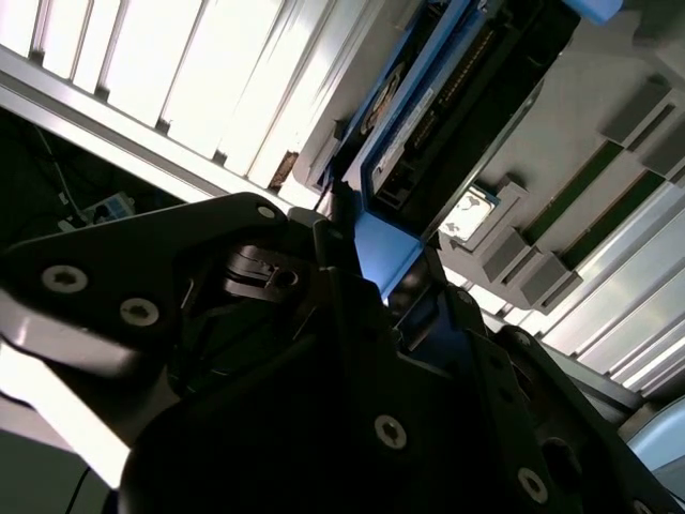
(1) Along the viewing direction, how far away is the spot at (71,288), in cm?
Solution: approximately 6.5 cm
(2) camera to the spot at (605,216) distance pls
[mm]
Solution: approximately 276 mm
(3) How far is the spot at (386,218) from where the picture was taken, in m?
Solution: approximately 0.127 m
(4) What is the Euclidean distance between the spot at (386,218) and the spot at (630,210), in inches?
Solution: approximately 8.7 in
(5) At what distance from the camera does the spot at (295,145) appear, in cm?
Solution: approximately 27.2 cm
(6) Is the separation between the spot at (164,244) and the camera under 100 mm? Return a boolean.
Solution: true
